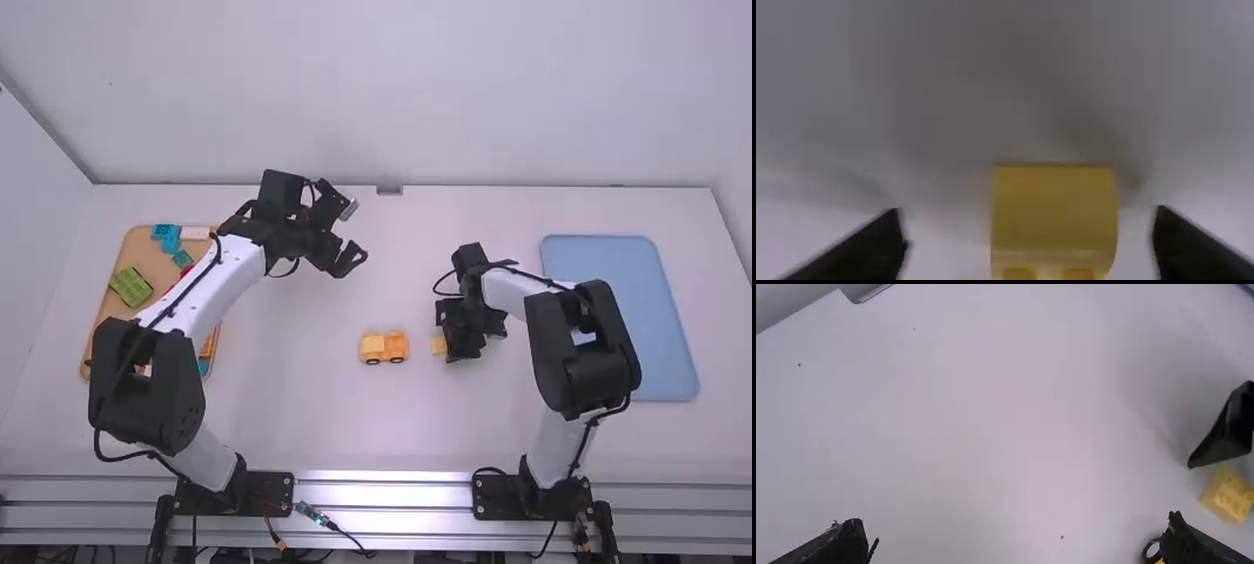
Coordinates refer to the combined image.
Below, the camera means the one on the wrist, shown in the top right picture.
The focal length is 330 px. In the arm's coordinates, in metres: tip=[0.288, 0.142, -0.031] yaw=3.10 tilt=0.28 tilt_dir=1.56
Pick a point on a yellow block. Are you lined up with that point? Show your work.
Yellow block: pixel (1054, 215)
Spot straight below the gripper: (1028, 226)
Offset right in the picture ≈ 0.006 m
Offset up in the picture ≈ 0.014 m
Picture right, in the arm's axes = (cos(yaw), sin(yaw)) = (cos(3.10), sin(3.10)) = (-0.999, 0.042)
Picture up, in the arm's axes = (-sin(yaw), cos(yaw)) = (-0.042, -0.999)
Move = offset right × picture right + offset up × picture up = 0.006 × (-0.999, 0.042) + 0.014 × (-0.042, -0.999) = (-0.007, -0.014) m
Target = tip + move = (0.288, 0.142) + (-0.007, -0.014) = (0.281, 0.128) m
Length of the move = √((-0.007)² + (-0.014)²) = 0.016 m
Lined up (within 0.02 m)? 0.016 < 0.02, so yes
